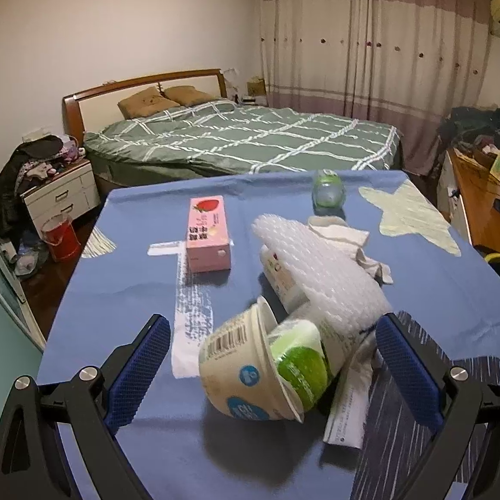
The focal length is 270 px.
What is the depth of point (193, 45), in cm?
220.2
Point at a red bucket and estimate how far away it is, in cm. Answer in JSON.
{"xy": [60, 237], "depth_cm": 130.7}
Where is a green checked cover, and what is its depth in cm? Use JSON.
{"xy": [213, 138], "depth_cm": 145.7}
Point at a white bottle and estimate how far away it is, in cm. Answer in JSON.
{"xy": [290, 294], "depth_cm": 23.9}
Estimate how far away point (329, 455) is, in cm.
14.8
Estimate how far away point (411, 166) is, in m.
2.655
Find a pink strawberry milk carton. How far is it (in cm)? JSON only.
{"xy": [208, 251], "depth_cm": 29.3}
